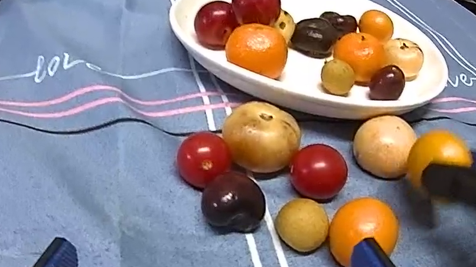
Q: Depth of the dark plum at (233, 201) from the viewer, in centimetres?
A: approx. 17.0 centimetres
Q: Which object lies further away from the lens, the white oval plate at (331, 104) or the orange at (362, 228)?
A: the white oval plate
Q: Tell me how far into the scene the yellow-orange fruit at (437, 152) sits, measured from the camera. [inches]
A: approx. 6.5 inches
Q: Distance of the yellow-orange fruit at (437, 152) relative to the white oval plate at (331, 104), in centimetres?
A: approx. 7.4 centimetres
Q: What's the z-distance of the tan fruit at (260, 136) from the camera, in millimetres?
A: approx. 197 millimetres
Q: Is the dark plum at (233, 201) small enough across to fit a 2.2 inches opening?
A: yes
